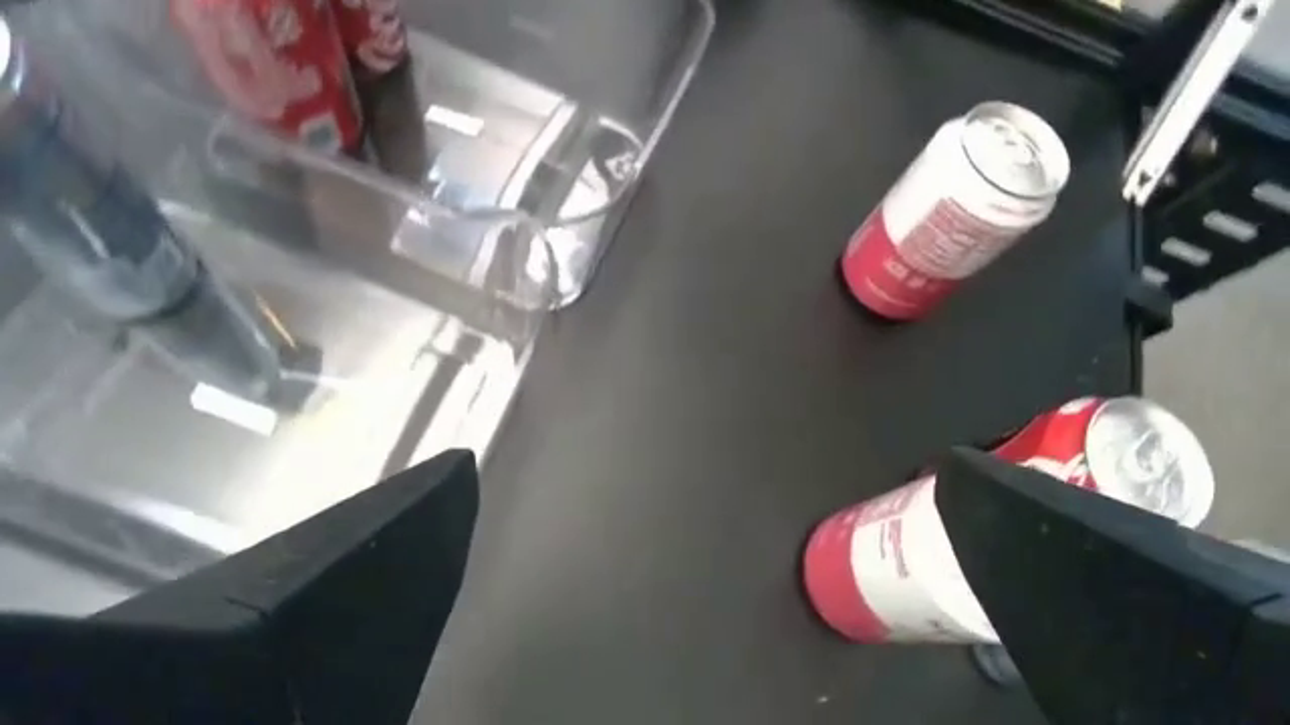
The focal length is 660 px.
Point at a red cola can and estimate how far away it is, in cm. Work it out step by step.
Pixel: (974, 192)
Edges: (908, 167), (997, 256)
Size in pixels = sqrt((997 - 908)**2 + (256 - 167)**2) = 126 px
Physical size ~ 6.2 cm
Distance = focal length * physical size / size in pixels = 660 * 6.2 / 126 = 32.5 cm
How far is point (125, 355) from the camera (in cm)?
30.9
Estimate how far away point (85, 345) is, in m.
0.307
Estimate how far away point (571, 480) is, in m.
0.326
